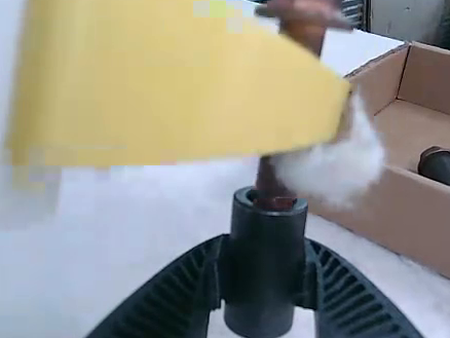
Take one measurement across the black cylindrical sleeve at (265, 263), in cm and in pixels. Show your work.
Real span: about 2.1 cm
Opposite edges: (219, 259), (303, 268)
Span in pixels = sqrt((303 - 219)^2 + (268 - 259)^2) = 84 px
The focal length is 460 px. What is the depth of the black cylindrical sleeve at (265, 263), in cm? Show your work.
Depth = focal length * real span / span in pixels = 460 * 2.1 / 84 = 11.5 cm
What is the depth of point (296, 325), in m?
0.171
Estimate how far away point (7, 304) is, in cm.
17.4
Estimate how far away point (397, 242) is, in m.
0.196
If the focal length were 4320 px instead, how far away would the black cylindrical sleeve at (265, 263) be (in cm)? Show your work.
Depth = focal length * real span / span in pixels = 4320 * 2.1 / 84 = 108.0 cm
